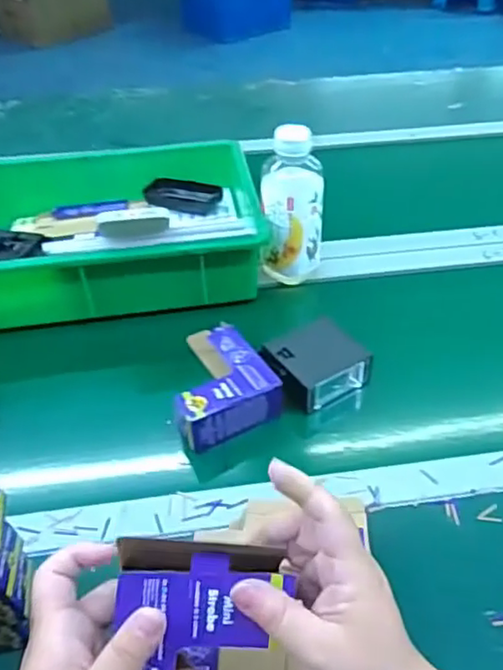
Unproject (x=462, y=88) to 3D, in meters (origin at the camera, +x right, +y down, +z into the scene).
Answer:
(0.482, -0.559, 1.420)

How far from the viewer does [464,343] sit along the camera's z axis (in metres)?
1.358

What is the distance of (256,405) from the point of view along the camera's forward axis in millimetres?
595

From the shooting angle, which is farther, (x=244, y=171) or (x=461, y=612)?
(x=244, y=171)

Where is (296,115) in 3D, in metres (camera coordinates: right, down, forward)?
(0.096, -0.458, 1.326)

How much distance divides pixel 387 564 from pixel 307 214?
1.310 feet

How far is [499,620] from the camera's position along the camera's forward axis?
452 millimetres

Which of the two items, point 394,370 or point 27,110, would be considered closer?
point 27,110

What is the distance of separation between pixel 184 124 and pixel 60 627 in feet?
3.779

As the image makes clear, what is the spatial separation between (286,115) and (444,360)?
628 millimetres

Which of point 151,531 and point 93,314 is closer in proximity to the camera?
point 151,531

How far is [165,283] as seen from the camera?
2.361ft

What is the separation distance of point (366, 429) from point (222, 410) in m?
0.891

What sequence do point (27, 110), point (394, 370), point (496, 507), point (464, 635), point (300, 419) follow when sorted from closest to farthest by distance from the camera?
point (464, 635) < point (496, 507) < point (300, 419) < point (27, 110) < point (394, 370)

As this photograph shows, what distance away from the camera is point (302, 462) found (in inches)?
26.52

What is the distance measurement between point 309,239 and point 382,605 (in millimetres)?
497

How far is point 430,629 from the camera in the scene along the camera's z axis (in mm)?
456

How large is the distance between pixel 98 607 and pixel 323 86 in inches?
46.42

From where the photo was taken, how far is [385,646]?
1.036ft

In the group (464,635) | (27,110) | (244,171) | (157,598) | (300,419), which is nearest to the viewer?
(157,598)

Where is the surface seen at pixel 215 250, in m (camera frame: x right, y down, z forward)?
(-0.037, -0.091, 0.691)

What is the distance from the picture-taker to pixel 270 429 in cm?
62.6

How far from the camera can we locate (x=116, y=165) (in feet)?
2.924
